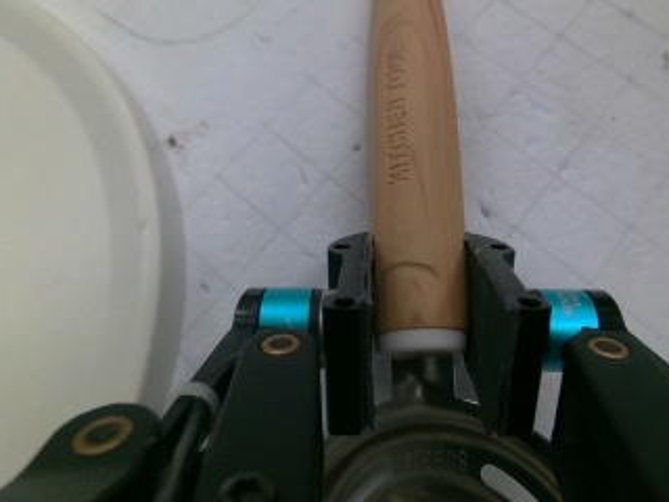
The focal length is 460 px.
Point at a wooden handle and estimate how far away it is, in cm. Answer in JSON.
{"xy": [412, 162], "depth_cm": 9.2}
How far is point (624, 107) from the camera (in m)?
0.13
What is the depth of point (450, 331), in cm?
8.7
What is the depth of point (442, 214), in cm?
9.0
